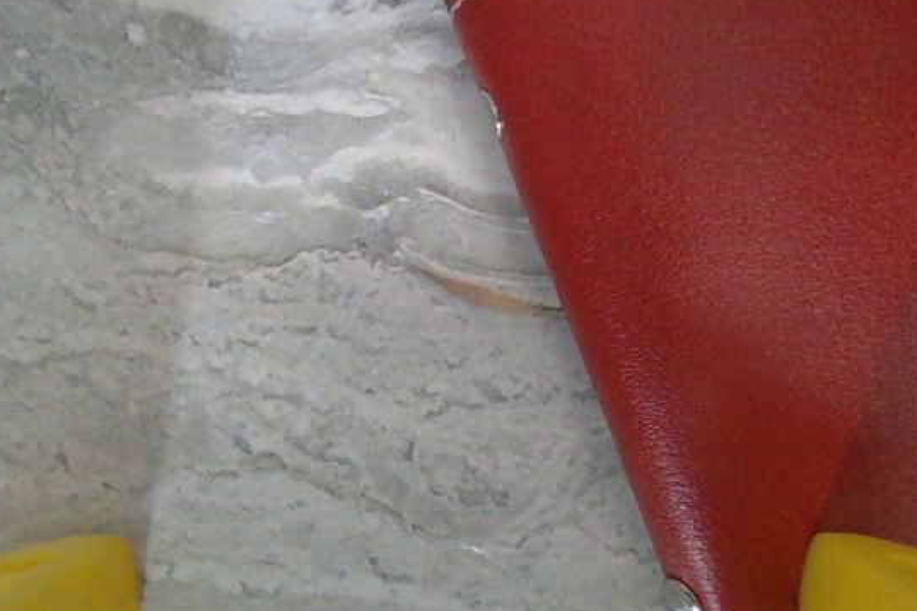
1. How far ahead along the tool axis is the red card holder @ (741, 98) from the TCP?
1.4 cm
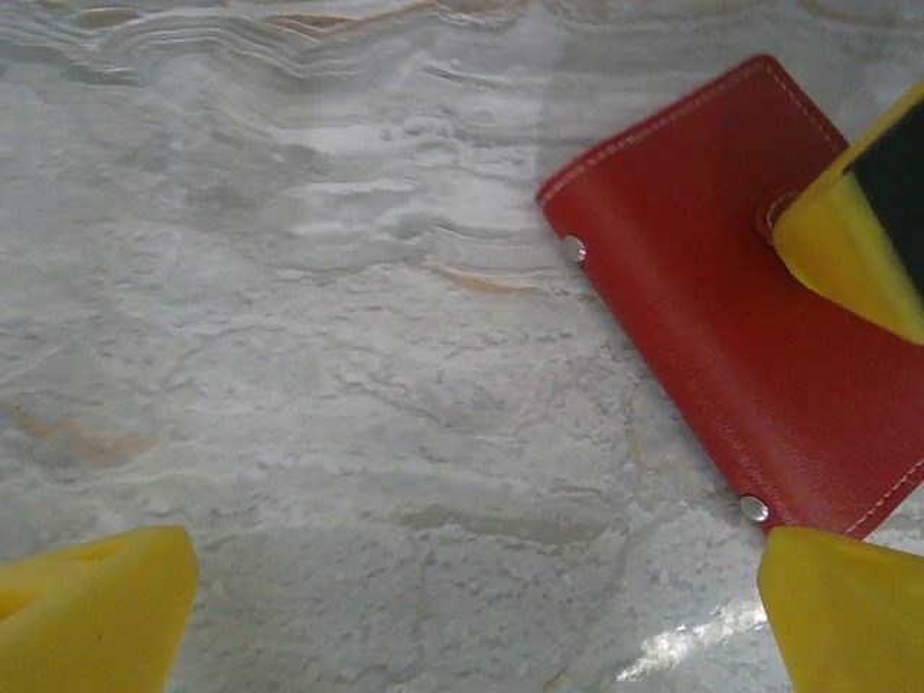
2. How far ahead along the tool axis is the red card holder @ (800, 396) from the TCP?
4.3 cm
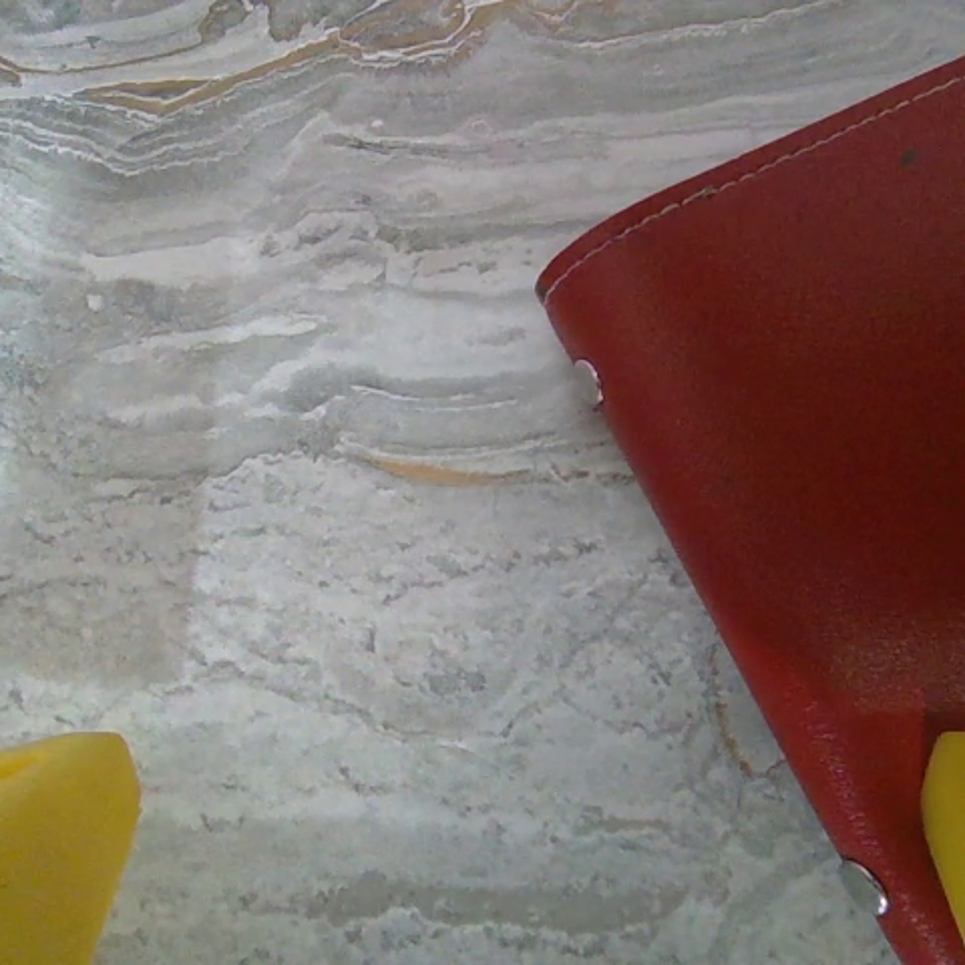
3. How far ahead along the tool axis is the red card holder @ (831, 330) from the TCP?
3.1 cm
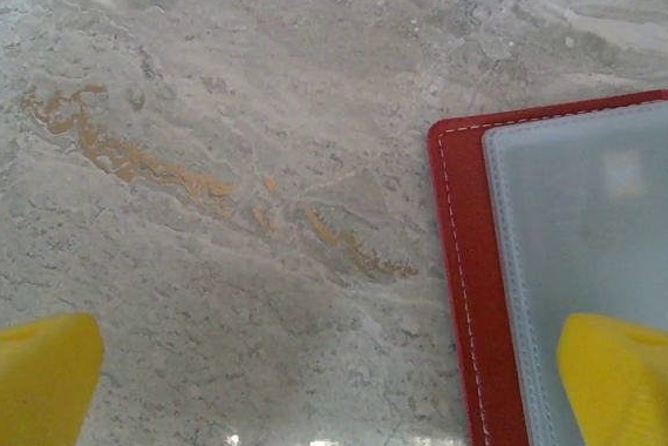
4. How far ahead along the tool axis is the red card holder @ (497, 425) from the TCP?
0.6 cm
